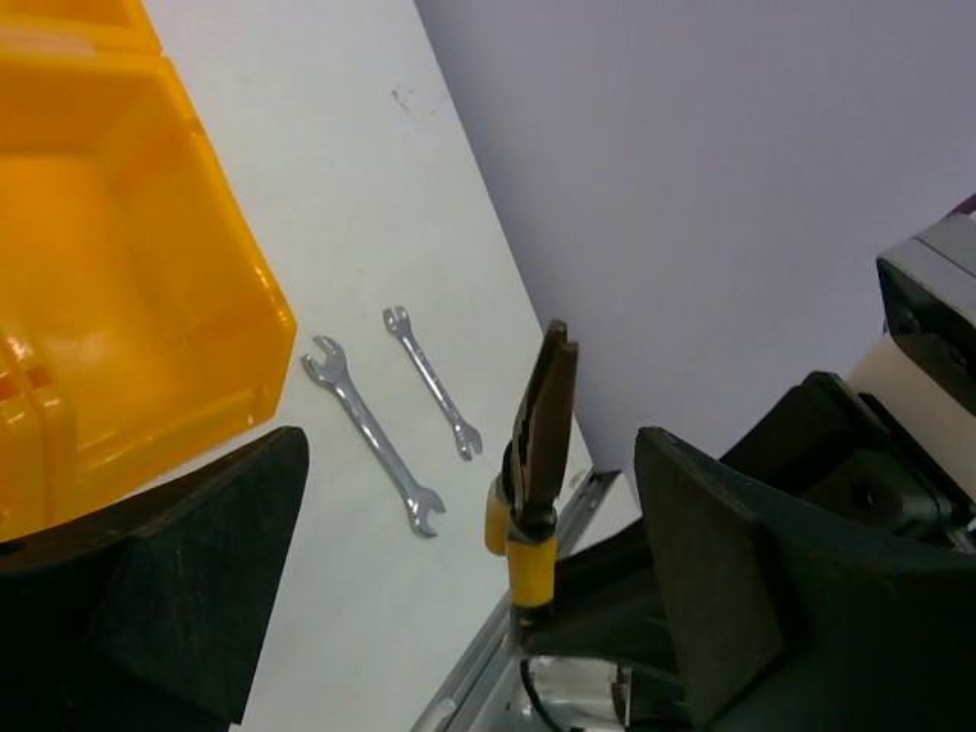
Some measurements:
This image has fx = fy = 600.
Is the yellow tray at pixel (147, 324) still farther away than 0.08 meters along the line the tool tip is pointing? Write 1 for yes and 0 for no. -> 1
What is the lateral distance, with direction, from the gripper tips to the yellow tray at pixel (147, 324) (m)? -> Left: 0.17 meters
